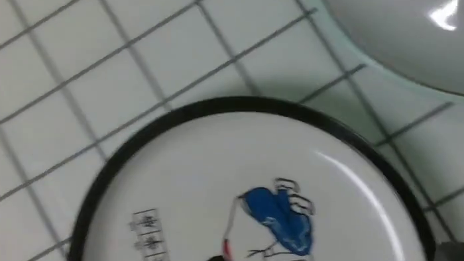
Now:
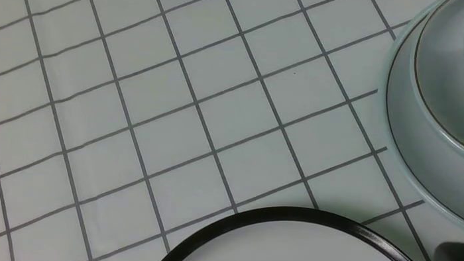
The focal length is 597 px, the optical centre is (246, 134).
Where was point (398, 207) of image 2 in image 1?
[341, 74]
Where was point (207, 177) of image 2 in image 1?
[128, 73]
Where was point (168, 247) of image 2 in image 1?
[104, 157]
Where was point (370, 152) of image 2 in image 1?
[301, 14]
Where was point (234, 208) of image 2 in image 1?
[166, 104]
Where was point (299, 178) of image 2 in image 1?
[229, 58]
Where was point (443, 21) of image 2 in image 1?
out of view
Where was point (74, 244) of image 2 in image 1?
[4, 168]
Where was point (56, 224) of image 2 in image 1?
out of view
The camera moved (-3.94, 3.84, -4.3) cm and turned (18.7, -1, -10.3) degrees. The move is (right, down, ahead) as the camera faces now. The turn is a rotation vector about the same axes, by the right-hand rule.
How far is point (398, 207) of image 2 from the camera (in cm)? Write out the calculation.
Match in image 1: (341, 74)
Lens distortion: small
Without the rotation = (341, 74) rotated by (-18.7, 1, 10.3) degrees = (346, 290)
Parallax in y = 290 - 207 = 83 px
Pixels from centre = 290 - 134 = 156 px
Depth = (focal length · move down - pixels from centre · move ahead) / parallax = (597 · 3.84 - 156 · (-4.3)) / 83 = (2292.48 - (-670.8)) / 83 = 2963.28 / 83 = 35.7 cm
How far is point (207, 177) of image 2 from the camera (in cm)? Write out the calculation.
Match in image 1: (128, 73)
Lens distortion: small
Without the rotation = (128, 73) rotated by (-18.7, 1, 10.3) degrees = (132, 249)
Parallax in x = 132 - 207 = -75 px
Pixels from centre = 132 - 246 = -114 px
Depth = (focal length · move right - pixels from centre · move ahead) / parallax = (597 · (-3.94) - (-114) · (-4.3)) / (-75) = (-2352.18 - 490.2) / (-75) = -2842.38 / (-75) = 37.9 cm
